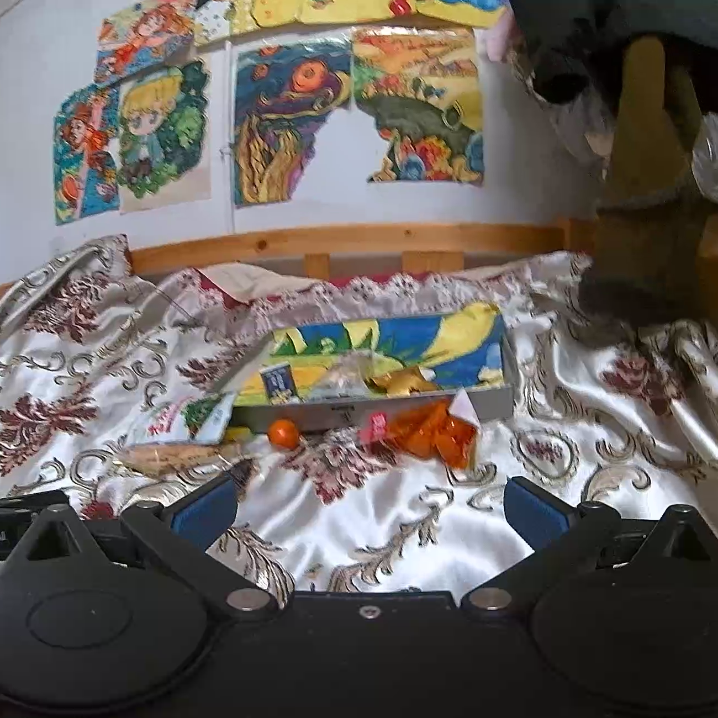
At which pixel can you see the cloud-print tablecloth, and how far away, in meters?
No cloud-print tablecloth in view, so I can't say.
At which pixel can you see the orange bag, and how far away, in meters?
(432, 434), 0.356 meters
